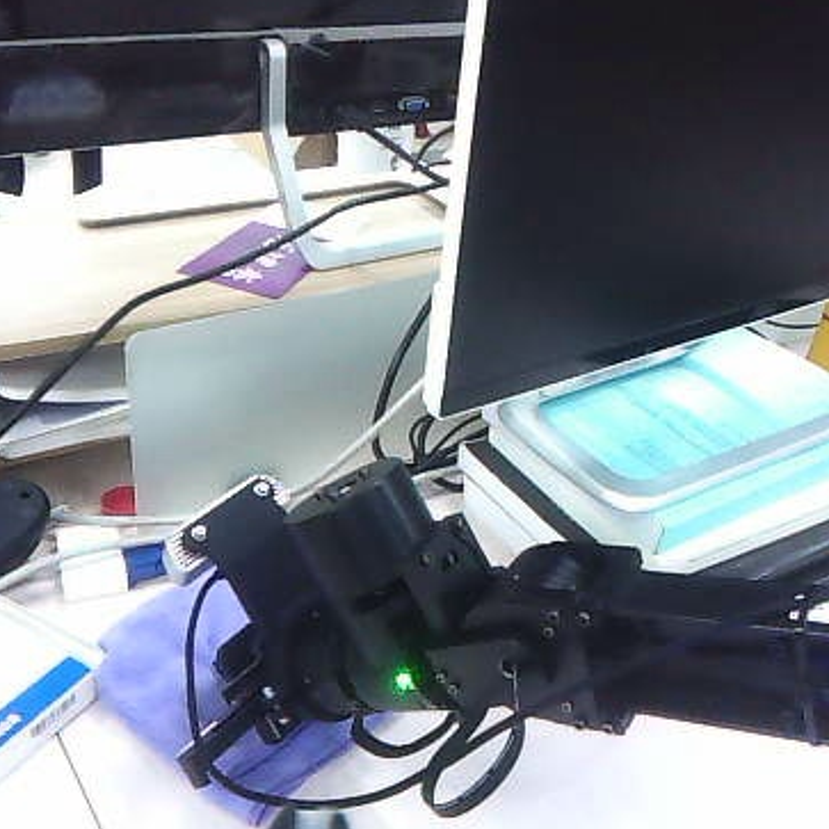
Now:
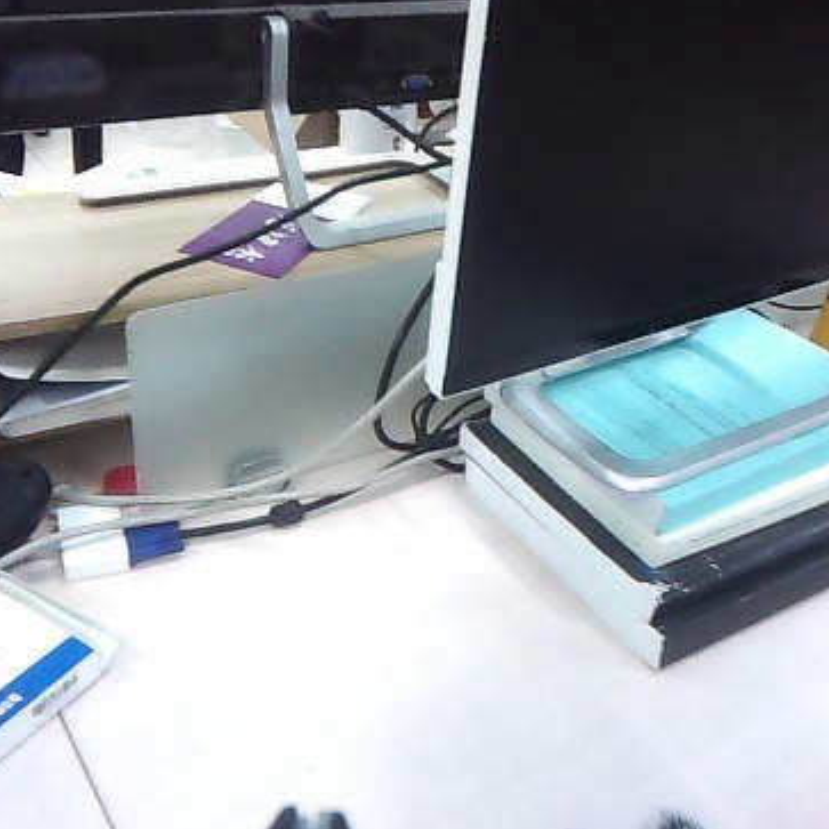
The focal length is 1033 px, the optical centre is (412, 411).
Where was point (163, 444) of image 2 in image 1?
[162, 464]
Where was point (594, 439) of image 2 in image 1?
[592, 459]
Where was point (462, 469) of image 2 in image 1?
[460, 488]
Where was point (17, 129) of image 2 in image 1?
[17, 151]
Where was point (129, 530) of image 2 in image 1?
[127, 551]
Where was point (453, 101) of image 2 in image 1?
[450, 122]
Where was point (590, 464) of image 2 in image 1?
[587, 483]
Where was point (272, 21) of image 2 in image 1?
[271, 44]
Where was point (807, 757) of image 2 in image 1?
[807, 776]
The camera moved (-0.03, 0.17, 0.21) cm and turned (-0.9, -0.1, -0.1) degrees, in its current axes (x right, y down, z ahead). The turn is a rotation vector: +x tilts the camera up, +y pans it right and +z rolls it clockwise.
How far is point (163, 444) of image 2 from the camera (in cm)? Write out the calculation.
Same point in image 1: (162, 464)
Lens distortion: small
With the camera's turn undone = (162, 464) rotated by (0.9, 0.1, 0.1) degrees = (164, 447)
Parallax in y = 447 - 444 = 3 px, too small to triangulate
Depth ≈ 69.9 cm
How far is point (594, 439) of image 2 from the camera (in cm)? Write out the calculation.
Same point in image 1: (592, 459)
Lens distortion: small
With the camera's turn undone = (592, 459) rotated by (0.9, 0.1, 0.1) degrees = (594, 443)
Parallax in y = 443 - 439 = 4 px, too small to triangulate
Depth ≈ 67.2 cm
